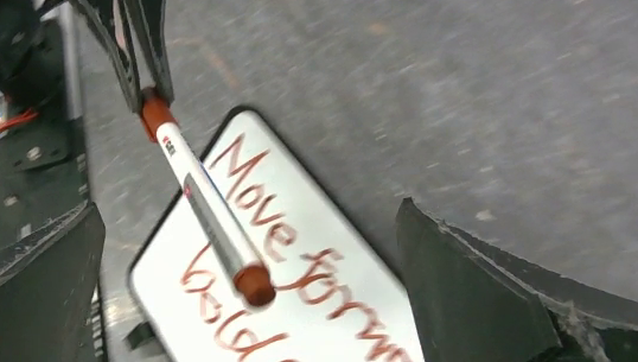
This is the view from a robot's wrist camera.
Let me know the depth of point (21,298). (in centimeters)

~9.0 cm

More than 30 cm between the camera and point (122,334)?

yes

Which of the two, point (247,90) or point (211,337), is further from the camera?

point (247,90)

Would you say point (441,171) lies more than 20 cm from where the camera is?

yes

